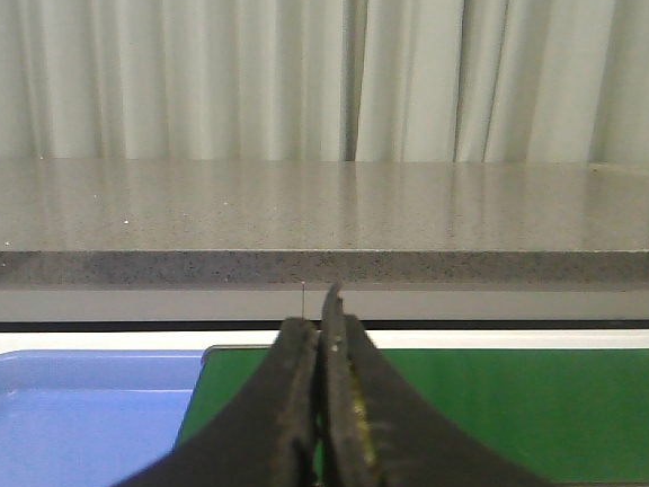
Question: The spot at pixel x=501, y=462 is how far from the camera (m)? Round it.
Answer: 0.07 metres

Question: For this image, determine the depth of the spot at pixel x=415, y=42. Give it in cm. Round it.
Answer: 110 centimetres

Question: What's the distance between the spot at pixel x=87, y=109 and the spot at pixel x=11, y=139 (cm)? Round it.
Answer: 17 centimetres

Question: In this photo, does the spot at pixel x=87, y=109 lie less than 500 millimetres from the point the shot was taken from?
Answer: no

